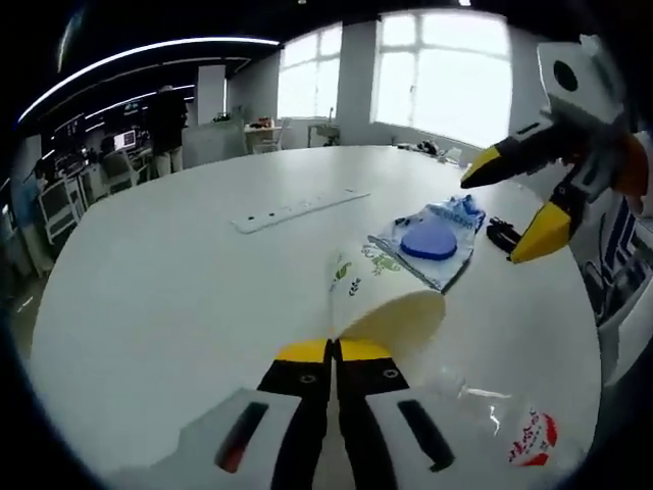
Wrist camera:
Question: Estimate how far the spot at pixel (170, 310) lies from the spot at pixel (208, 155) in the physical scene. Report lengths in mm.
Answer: 1343

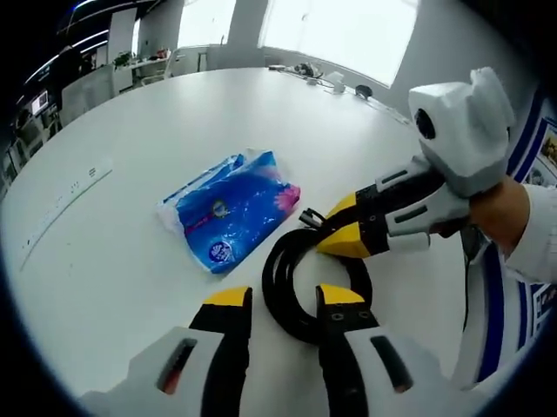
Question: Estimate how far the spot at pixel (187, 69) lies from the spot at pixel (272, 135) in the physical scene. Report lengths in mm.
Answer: 3577

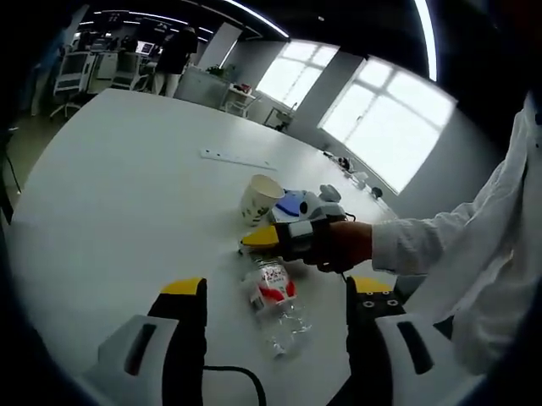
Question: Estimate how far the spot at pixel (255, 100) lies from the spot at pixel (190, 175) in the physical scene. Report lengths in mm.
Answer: 2719

